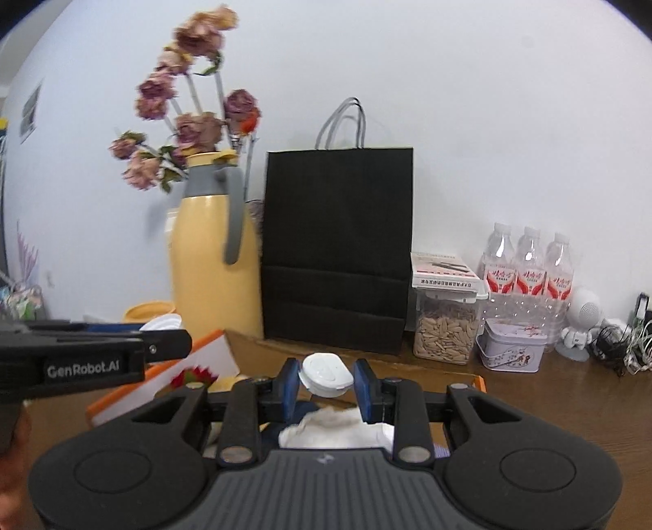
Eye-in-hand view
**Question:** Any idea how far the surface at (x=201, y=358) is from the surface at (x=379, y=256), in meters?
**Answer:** 0.295 m

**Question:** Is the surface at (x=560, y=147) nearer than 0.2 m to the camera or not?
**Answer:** no

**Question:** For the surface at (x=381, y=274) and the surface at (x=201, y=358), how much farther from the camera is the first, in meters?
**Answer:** 0.116 m

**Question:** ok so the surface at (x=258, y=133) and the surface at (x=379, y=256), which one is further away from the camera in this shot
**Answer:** the surface at (x=258, y=133)

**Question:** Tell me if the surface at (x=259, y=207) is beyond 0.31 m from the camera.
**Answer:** yes

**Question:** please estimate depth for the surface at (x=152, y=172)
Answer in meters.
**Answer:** 0.440 m

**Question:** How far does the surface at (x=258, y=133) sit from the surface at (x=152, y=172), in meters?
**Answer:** 0.245 m

